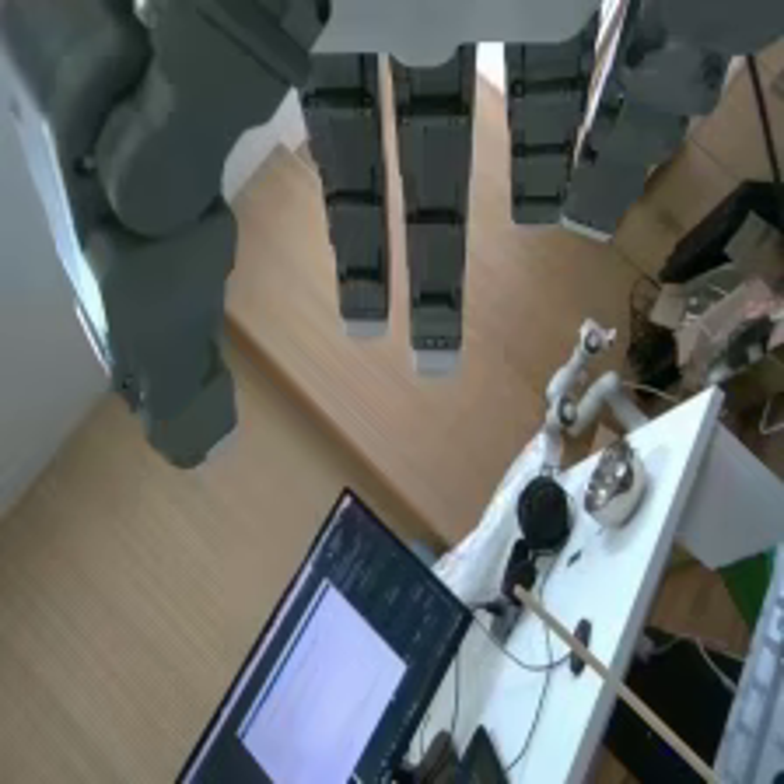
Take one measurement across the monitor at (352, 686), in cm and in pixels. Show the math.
True size ~ 32.9 cm
Opposite edges: (260, 634), (415, 723)
Apparent size = sqrt((415 - 260)**2 + (723 - 634)**2) = 179 px
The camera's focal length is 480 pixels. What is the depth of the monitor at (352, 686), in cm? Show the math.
Distance = focal length * true size / apparent size = 480 * 32.9 / 179 = 88.2 cm
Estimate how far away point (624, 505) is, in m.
0.749
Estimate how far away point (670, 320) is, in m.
2.501
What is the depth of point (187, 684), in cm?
242.9
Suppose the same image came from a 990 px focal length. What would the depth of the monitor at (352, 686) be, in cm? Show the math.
Distance = focal length * true size / apparent size = 990 * 32.9 / 179 = 182.0 cm
